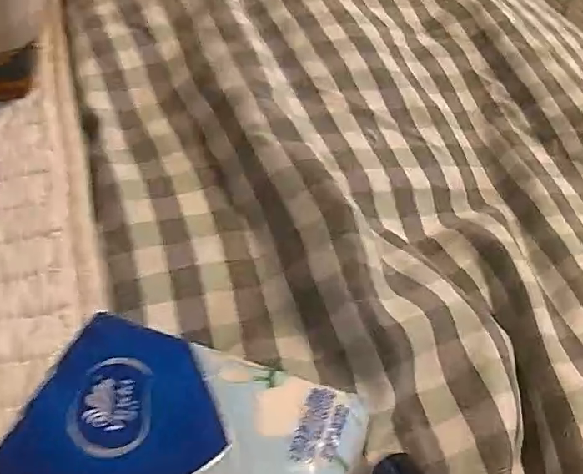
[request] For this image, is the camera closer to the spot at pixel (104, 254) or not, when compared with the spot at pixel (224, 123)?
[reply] yes
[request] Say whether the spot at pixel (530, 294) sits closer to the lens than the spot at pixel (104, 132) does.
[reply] yes
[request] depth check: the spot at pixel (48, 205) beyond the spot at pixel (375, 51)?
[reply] no
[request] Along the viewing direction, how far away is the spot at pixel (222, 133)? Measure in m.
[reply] 0.185
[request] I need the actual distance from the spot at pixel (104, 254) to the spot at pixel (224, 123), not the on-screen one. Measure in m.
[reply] 0.065
